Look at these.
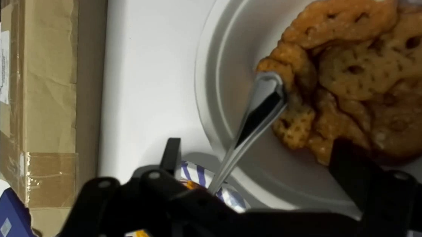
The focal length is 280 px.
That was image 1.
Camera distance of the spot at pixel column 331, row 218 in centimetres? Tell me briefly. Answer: 9.4 cm or so.
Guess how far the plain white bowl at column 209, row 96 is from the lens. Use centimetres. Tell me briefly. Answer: Estimated at 17.6 cm.
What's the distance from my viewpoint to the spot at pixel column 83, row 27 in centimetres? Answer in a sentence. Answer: I'd say 25.5 cm.
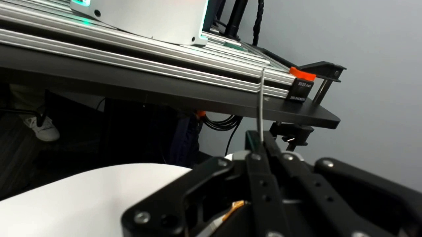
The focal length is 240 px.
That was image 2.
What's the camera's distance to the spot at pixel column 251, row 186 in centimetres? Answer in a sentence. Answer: I'd say 9.5 cm.
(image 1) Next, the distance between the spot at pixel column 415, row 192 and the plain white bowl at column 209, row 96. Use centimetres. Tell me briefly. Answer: About 11.1 cm, straight-line.
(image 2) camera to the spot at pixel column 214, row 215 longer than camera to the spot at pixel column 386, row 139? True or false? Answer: False.
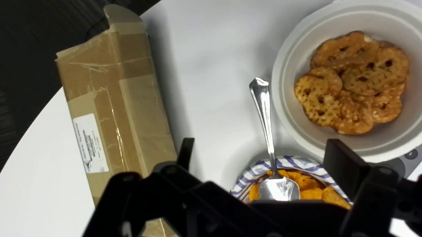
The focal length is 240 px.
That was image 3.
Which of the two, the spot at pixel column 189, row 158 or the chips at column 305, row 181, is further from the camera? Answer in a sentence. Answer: That would be the chips at column 305, row 181.
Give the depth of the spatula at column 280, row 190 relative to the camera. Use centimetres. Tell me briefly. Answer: Estimated at 27.1 cm.
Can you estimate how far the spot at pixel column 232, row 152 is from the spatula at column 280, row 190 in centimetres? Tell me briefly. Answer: Around 8.3 cm, point to point.
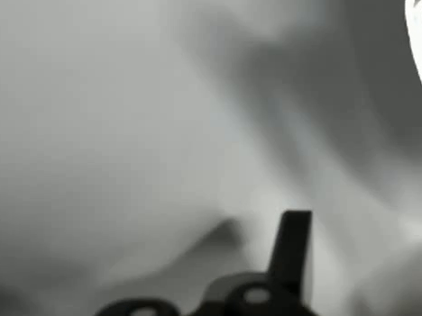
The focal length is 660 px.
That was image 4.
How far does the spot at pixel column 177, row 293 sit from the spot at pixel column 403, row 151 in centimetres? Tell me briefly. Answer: Estimated: 8.1 cm.
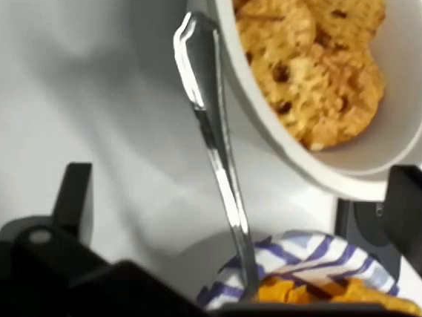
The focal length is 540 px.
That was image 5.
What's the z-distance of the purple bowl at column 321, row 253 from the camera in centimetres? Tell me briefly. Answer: Somewhere near 24.2 cm.
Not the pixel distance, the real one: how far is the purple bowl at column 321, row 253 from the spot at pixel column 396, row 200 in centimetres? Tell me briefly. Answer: ~8.5 cm
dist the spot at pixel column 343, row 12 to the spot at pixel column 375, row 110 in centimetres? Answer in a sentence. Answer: That's roughly 4.8 cm.
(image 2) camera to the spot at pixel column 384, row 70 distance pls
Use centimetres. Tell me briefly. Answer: 120.3 cm, roughly.
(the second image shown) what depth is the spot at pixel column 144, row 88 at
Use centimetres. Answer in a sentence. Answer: That's 25.4 cm.
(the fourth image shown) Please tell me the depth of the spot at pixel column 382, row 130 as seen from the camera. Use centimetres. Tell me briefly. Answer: Close to 19.9 cm.
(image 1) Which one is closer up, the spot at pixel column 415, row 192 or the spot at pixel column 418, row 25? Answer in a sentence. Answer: The spot at pixel column 415, row 192 is nearer.
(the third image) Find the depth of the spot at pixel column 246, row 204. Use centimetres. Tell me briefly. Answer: Around 8.6 cm.
